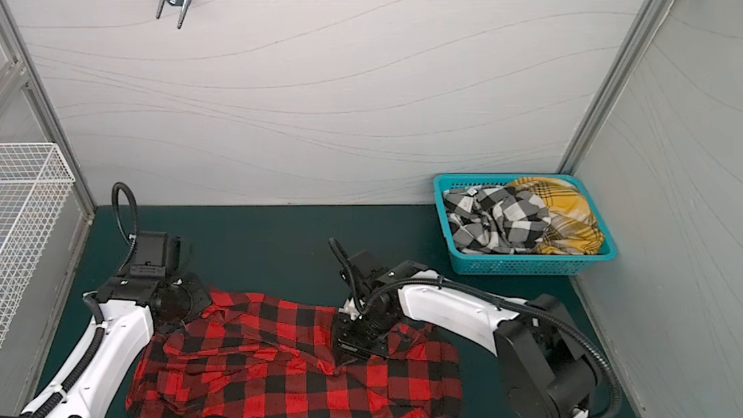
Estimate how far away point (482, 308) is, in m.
0.59
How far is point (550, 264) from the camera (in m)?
1.05
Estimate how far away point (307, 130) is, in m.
1.12
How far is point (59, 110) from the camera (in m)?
1.06
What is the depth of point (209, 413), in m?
0.89
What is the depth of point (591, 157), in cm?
113.1
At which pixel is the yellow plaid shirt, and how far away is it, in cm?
(572, 227), 105.3 cm
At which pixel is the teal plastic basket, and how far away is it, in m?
(520, 225), 1.061 m
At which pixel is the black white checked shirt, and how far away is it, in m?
(484, 219), 1.116 m
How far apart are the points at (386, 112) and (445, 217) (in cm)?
26.9
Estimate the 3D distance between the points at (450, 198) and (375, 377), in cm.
48.7
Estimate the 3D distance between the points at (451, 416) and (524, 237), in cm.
42.7
